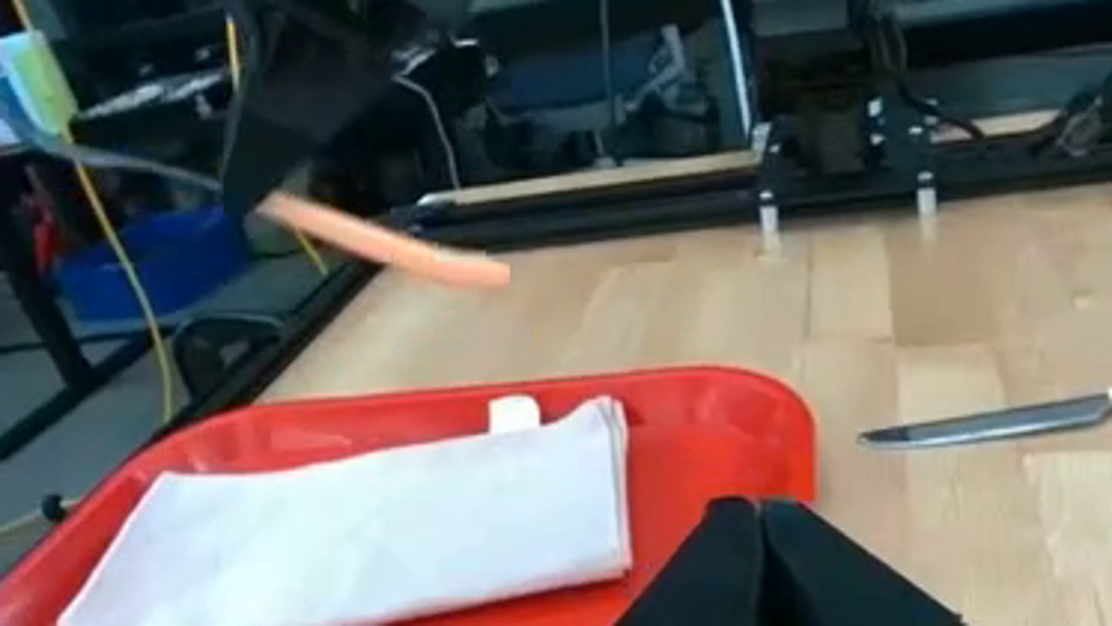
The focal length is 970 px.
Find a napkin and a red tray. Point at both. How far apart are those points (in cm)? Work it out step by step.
Napkin: at (395, 535), depth ~ 41.5 cm
Red tray: at (719, 418), depth ~ 45.5 cm
Gap in the image plane ~ 15.1 cm
Depth gap = 45.5 - 41.5 = 4.0 cm
Straight-line distance = sqrt(gap in the image plane**2 + depth gap**2) = sqrt(15.1**2 + 4.0**2) = 15.6 cm
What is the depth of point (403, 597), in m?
0.38
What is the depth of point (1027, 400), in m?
0.43
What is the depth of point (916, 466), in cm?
40.8
